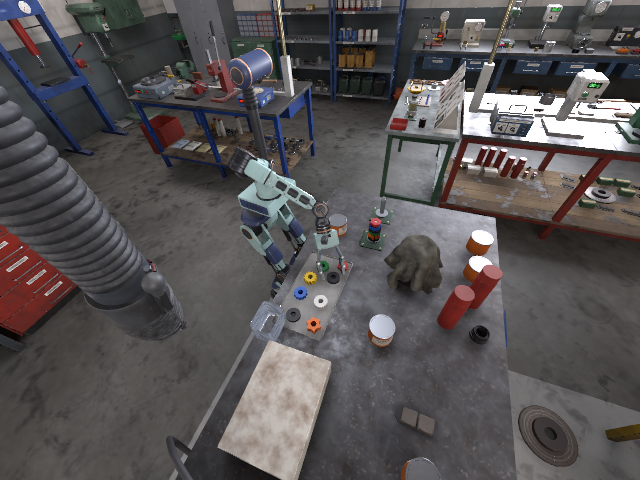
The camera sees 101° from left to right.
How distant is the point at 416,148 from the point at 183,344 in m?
3.512

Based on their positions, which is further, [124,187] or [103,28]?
[103,28]

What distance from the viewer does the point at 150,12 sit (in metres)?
4.953

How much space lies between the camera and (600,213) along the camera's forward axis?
7.597 feet

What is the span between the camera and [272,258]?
166.6cm

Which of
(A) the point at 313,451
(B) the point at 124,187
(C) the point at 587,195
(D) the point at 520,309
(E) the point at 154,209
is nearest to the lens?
(A) the point at 313,451

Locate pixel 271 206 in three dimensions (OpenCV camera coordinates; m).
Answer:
(-0.263, -0.181, 1.441)

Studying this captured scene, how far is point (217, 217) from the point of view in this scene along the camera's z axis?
9.526ft

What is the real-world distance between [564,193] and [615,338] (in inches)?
52.94

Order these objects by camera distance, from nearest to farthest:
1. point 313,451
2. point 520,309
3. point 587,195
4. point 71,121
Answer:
point 313,451
point 520,309
point 587,195
point 71,121

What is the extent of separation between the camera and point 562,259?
89.91 inches

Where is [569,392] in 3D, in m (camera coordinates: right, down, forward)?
(1.525, 0.932, 1.626)

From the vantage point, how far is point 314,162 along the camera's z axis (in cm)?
354.6

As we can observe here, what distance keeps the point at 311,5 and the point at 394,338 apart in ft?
16.614

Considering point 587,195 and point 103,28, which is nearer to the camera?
point 587,195

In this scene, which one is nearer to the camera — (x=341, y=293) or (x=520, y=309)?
(x=341, y=293)

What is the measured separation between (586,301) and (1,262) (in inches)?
164.60

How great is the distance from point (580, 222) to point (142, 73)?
694.5cm

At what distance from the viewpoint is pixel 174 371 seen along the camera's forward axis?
6.030 ft

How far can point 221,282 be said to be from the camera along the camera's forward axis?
2.320 metres

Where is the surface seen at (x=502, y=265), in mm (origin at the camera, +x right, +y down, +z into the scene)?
(1562, 218, 2276)

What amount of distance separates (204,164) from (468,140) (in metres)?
3.190

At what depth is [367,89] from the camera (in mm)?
4551
